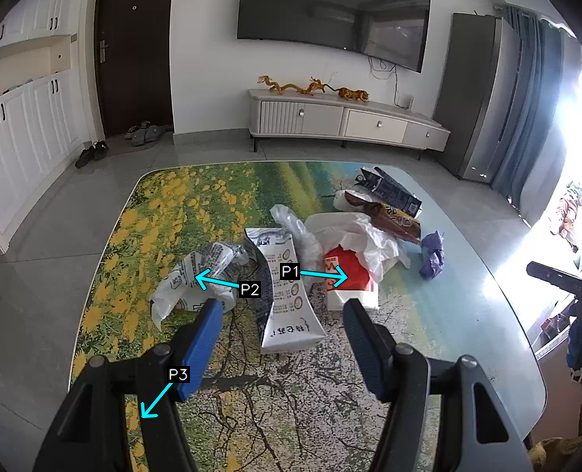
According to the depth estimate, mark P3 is 3.9 cm from the camera.
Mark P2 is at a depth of 20.2 cm.
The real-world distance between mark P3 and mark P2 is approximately 17.0 cm.
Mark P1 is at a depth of 22.0 cm.
